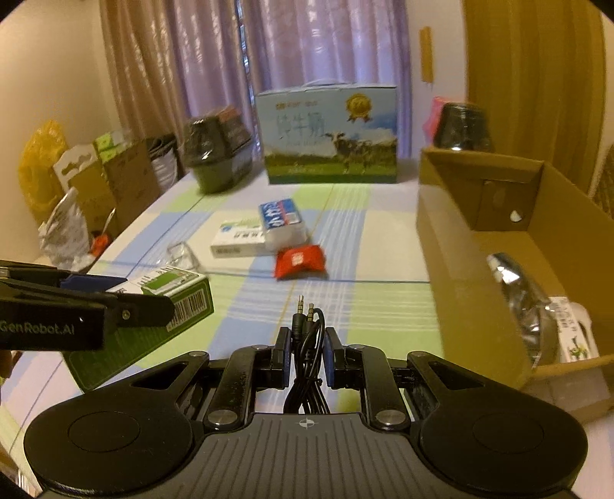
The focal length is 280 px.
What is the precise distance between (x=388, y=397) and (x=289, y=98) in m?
0.54

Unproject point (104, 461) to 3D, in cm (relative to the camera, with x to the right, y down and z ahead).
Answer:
(-3.8, 3.7, 3.4)

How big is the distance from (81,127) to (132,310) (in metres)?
1.98

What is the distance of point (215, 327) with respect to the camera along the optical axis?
1.045ft

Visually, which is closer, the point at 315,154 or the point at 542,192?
the point at 542,192

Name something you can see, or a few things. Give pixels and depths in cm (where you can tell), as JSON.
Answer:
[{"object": "white container", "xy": [574, 330]}, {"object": "open brown cardboard box", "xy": [453, 246], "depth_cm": 22.6}]

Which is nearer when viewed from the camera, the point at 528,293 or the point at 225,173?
the point at 528,293

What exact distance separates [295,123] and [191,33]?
51.76 inches

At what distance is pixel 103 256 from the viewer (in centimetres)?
47.3

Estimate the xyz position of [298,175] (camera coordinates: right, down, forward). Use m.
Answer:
(-0.017, -0.187, 0.584)

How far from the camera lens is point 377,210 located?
48.1 centimetres

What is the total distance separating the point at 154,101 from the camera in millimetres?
1401

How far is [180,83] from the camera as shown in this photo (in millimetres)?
1284

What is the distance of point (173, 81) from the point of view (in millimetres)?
1264

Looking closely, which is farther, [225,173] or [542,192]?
[225,173]

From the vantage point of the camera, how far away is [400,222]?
1.458ft

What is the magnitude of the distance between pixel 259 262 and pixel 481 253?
30.3 cm

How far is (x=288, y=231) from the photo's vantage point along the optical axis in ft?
1.22
